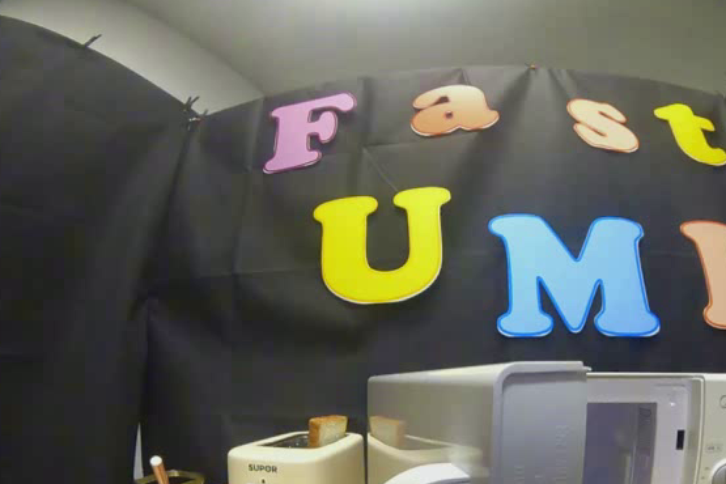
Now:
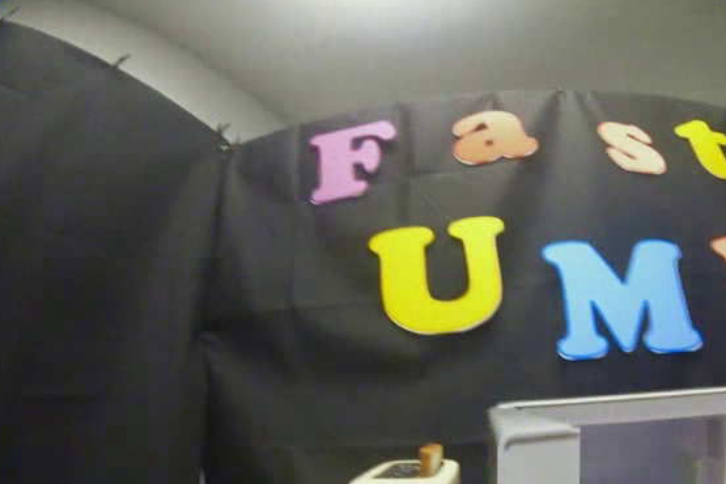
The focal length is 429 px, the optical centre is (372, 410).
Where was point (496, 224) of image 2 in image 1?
[443, 194]
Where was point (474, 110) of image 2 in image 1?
[439, 84]
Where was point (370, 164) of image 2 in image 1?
[326, 134]
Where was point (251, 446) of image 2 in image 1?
[185, 412]
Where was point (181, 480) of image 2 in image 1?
[115, 443]
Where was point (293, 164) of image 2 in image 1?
[252, 134]
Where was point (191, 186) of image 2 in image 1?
[152, 156]
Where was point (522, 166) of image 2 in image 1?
[480, 139]
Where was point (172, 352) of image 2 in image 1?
[114, 318]
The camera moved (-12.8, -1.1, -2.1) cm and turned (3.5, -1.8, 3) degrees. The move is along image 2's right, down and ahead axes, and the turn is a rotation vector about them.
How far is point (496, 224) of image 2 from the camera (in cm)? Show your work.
In image 1: (443, 194)
Lens distortion: too large to triangulate
Depth: about 88.2 cm
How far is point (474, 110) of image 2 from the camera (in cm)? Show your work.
In image 1: (439, 84)
Lens distortion: too large to triangulate
Depth: about 91.1 cm
